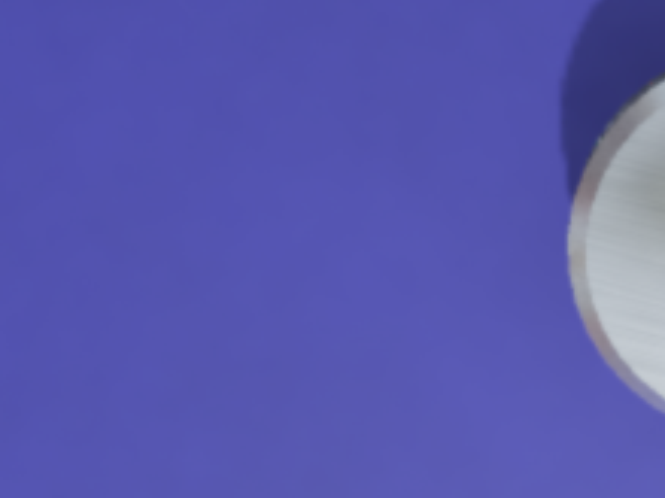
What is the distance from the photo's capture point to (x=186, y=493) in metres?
0.361

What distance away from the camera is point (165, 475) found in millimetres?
362

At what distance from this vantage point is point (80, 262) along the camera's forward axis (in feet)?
1.166

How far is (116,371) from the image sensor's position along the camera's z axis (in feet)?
1.178

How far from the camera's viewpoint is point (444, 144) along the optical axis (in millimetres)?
329
